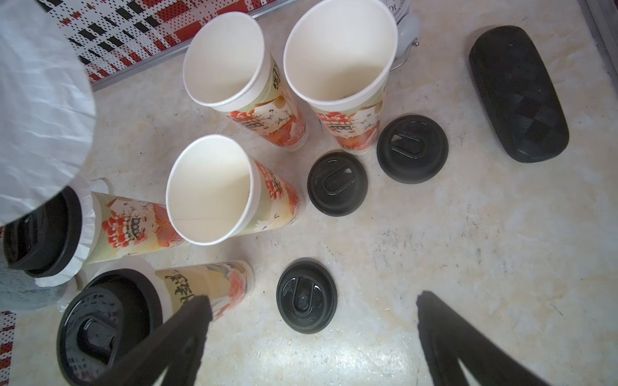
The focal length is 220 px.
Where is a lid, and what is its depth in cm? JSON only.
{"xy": [413, 142], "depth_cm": 28.8}
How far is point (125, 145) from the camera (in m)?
0.475
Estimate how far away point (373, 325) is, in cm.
28.4
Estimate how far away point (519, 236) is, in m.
0.254
